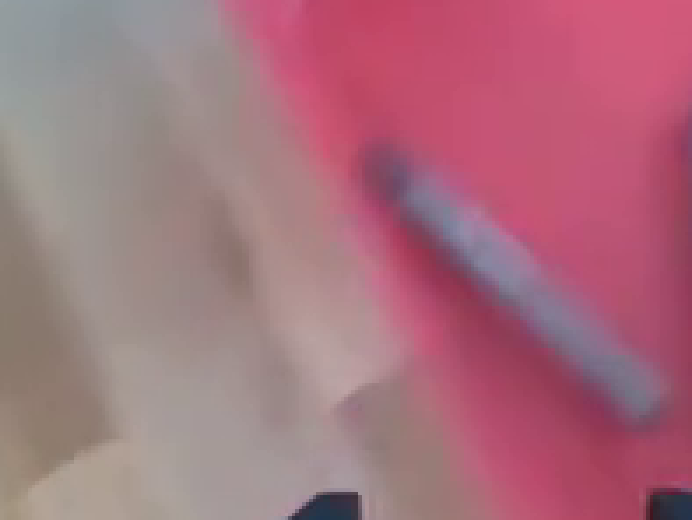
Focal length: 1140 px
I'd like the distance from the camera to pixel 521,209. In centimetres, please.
The depth is 25.7 cm.
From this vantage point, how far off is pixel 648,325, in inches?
Its depth is about 9.6 in.
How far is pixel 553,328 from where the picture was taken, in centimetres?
Estimated at 24.8 cm.
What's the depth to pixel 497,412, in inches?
9.7 in from the camera.
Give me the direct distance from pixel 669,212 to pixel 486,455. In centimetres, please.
roughly 6.7 cm
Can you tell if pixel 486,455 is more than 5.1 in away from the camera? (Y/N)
Y.
